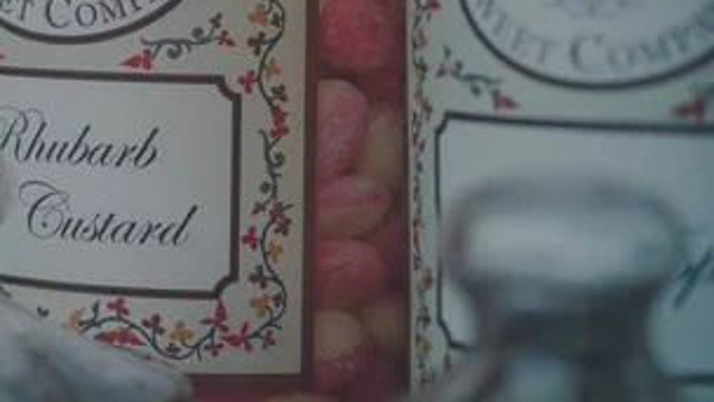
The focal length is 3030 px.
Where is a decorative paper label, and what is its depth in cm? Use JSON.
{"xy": [130, 64], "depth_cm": 68.5}
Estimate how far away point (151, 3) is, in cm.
68.2
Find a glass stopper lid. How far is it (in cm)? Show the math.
Location: (562, 245)
Edge pixels: (447, 245), (682, 245)
Apparent size = 682 − 447 = 235 px
True size ≈ 4.2 cm
Depth = focal length × true size ÷ apparent size = 3030 × 4.2 ÷ 235 = 54.2 cm
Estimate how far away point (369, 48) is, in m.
0.697
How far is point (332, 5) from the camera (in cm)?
69.4
